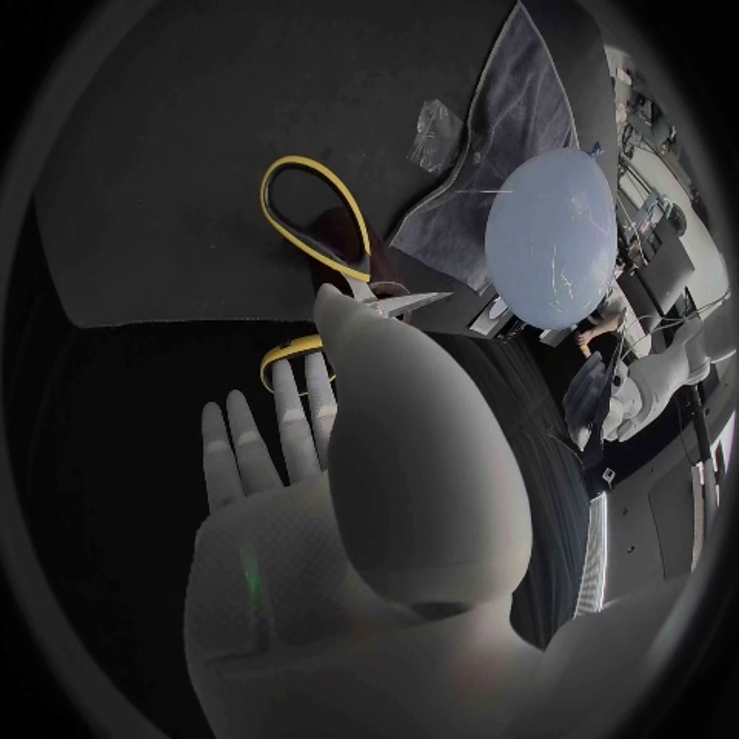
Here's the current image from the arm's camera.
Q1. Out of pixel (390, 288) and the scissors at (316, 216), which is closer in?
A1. Pixel (390, 288).

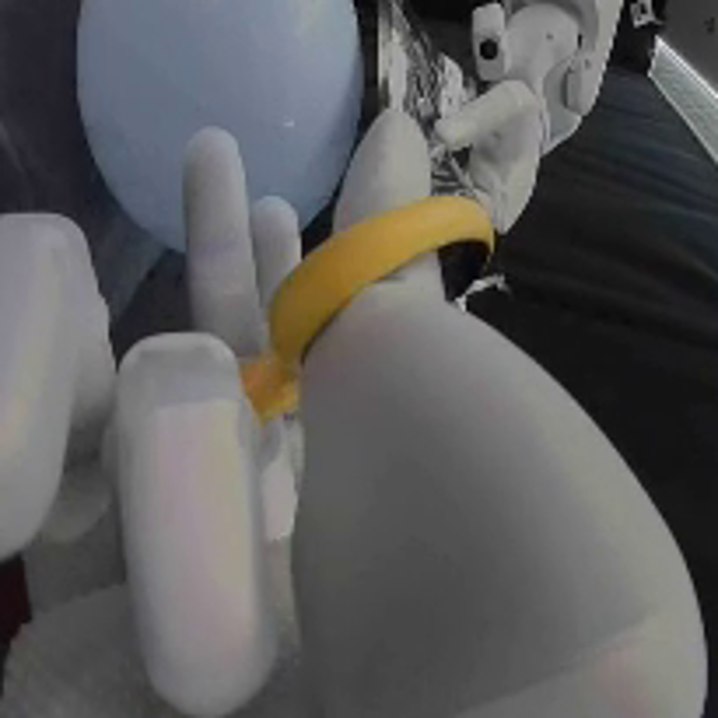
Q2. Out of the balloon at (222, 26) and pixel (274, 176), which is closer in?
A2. The balloon at (222, 26).

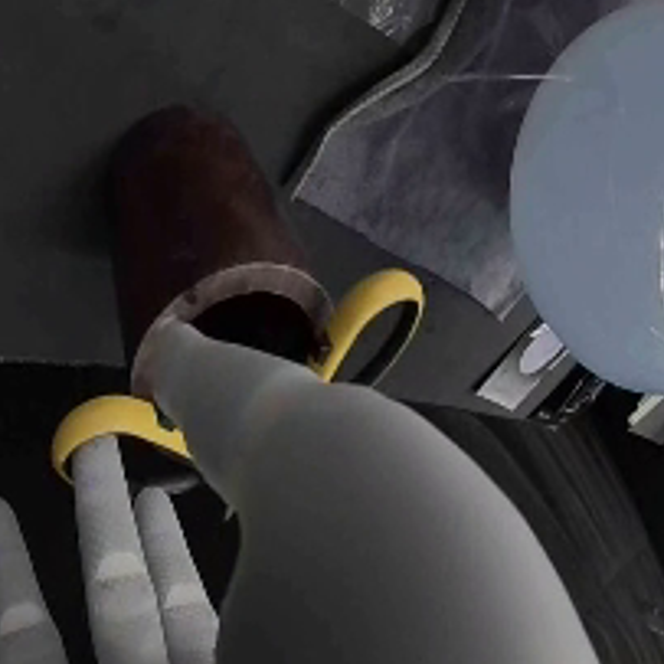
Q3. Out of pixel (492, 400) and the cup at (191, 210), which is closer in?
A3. The cup at (191, 210).

